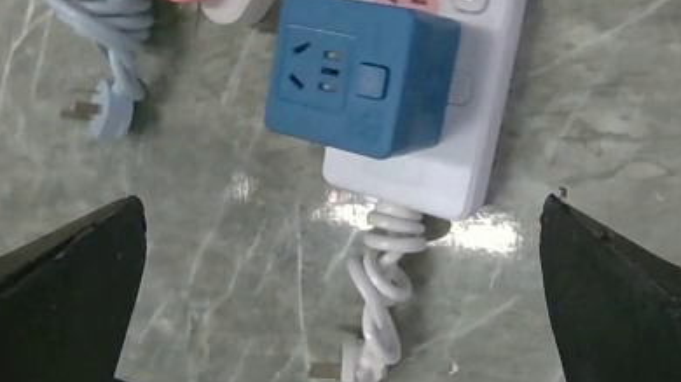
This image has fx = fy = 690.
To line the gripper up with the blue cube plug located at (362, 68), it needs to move 0.4 cm right.
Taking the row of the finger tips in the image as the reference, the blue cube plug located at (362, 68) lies above it.
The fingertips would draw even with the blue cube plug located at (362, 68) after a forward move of 10.6 cm.
